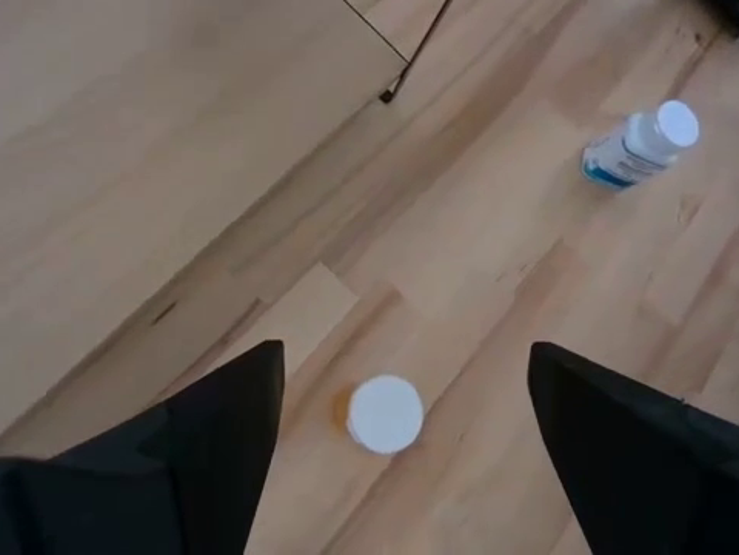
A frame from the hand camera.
The estimated width of the white-capped bottle at 635,153 is five centimetres.
Going straight from the white-capped bottle at 635,153 to the white cap at 385,418 covers thirty centimetres.
The picture puts the white-capped bottle at 635,153 at a depth of forty centimetres.
The real width of the white cap at 385,418 is roughly four centimetres.
